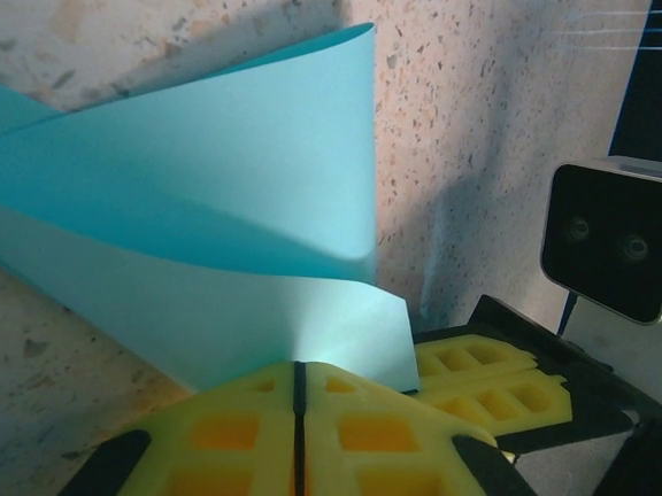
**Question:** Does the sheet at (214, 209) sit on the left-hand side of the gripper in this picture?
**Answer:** Yes.

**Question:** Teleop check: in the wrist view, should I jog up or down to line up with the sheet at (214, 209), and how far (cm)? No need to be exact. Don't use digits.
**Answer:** Four centimetres up.

